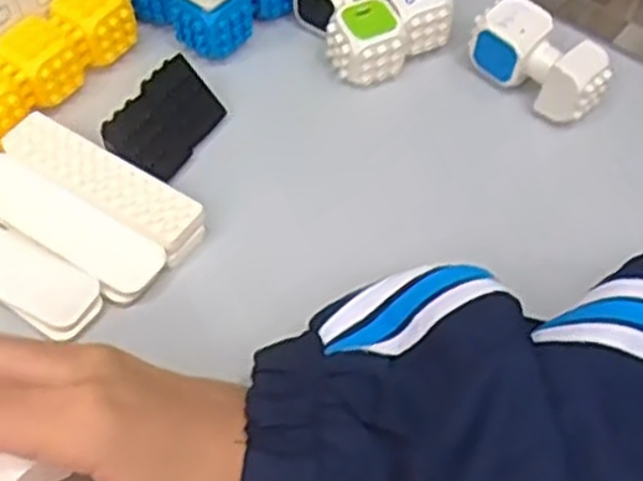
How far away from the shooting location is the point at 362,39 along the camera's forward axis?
0.43m

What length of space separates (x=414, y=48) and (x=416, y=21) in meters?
0.01

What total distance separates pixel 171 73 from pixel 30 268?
0.11 m

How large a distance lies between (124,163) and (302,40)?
0.13m

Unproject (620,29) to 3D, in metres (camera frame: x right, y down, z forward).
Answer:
(0.440, -0.311, 1.304)

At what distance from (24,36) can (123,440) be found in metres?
0.24

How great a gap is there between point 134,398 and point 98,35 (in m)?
0.23

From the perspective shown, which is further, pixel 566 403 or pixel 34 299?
pixel 34 299

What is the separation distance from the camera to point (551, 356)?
0.30 m

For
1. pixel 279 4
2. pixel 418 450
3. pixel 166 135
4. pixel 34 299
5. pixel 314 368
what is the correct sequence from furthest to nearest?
pixel 279 4 > pixel 166 135 > pixel 34 299 > pixel 314 368 > pixel 418 450

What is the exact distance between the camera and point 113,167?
0.40 metres

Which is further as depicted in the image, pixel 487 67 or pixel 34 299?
pixel 487 67

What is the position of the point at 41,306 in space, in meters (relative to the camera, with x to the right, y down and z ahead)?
(-0.117, 0.028, 0.367)

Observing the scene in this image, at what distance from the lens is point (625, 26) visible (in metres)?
1.30

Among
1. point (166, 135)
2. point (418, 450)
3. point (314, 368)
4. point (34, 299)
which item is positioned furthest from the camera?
point (166, 135)

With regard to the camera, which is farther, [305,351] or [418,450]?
[305,351]

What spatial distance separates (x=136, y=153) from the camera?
40.0 centimetres

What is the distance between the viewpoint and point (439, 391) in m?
0.29

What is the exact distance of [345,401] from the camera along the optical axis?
0.30 metres

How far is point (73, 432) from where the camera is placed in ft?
0.86

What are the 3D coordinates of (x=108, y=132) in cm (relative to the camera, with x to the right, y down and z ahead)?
(-9.6, -4.9, 40.0)

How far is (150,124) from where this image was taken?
408 millimetres

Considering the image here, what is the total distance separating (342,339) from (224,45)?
0.602 ft
